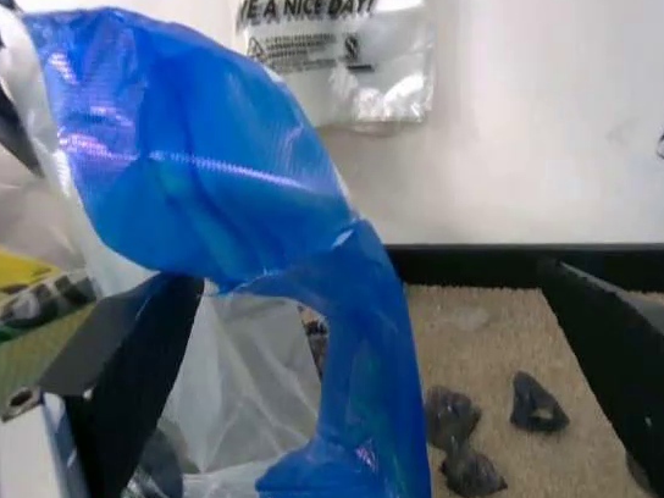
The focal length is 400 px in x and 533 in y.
Which of the spot at (636, 429) and the spot at (586, 59) is at the greater distance from the camera?
Answer: the spot at (586, 59)
Which of the spot at (620, 333) and the spot at (444, 430) is at the greater distance from the camera?
Answer: the spot at (444, 430)
Which of the spot at (204, 0) and the spot at (518, 75) is at the greater distance from the camera?
Answer: the spot at (204, 0)
